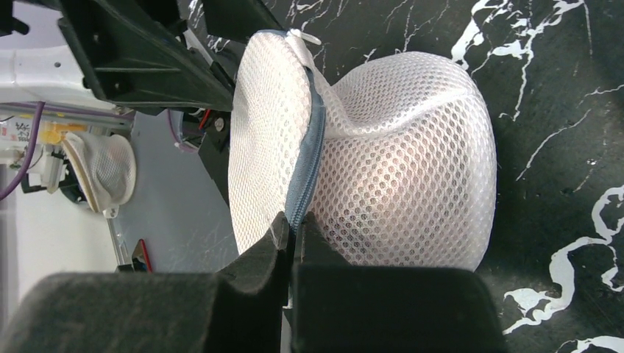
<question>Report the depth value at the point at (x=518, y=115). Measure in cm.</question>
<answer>About 20.5 cm</answer>
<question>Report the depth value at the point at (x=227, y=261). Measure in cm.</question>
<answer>About 43.3 cm</answer>
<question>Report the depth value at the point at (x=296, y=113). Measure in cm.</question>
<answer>About 13.2 cm</answer>
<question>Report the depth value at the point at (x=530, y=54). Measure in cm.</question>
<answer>About 20.1 cm</answer>
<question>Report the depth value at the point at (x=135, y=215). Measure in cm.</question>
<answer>About 69.7 cm</answer>
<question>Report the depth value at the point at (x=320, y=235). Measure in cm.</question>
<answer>About 10.7 cm</answer>
